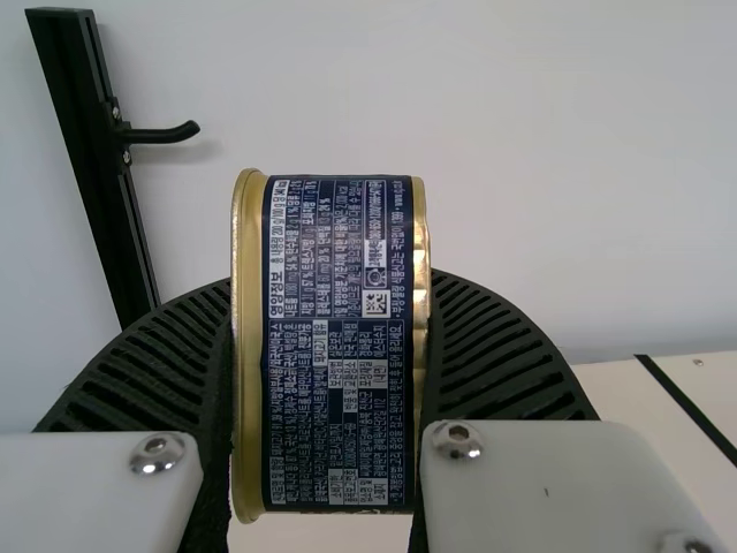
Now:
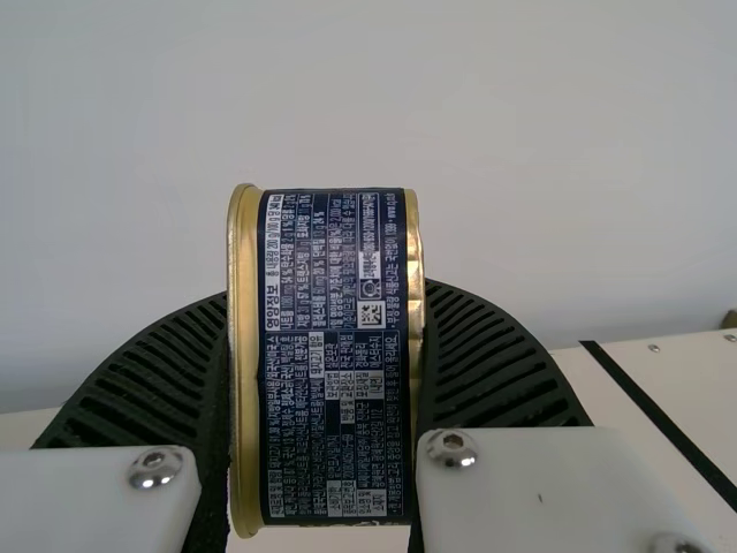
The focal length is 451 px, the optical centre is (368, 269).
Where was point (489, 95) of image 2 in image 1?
[560, 195]
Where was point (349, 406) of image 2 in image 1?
moved
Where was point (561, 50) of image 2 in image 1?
[611, 164]
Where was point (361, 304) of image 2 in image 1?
moved
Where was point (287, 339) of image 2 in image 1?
moved
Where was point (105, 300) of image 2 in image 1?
hidden
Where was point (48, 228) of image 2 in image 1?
hidden
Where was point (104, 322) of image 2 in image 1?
hidden
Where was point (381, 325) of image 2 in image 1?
moved
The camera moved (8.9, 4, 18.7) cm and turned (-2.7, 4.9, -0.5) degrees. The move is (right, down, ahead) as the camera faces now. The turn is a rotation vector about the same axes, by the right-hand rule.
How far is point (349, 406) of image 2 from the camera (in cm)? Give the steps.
Match in image 1: it moved, so can't triangulate
Estimated depth ~ 10.1 cm
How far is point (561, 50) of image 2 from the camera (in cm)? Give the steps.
Match in image 1: (611, 164)
Lens distortion: small
Corrected for the turn = (611, 164) rotated by (2.7, -4.9, 0.5) degrees = (567, 148)
Parallax in y = 148 - 50 = 98 px
Pixels from centre = 148 - 269 = -121 px
Depth = (focal length * move down - pixels from centre * move ahead) / parallax = (451 * 4 - (-121) * 18.7) / 98 = (1804 - (-2262.7)) / 98 = 4066.7 / 98 = 41.5 cm
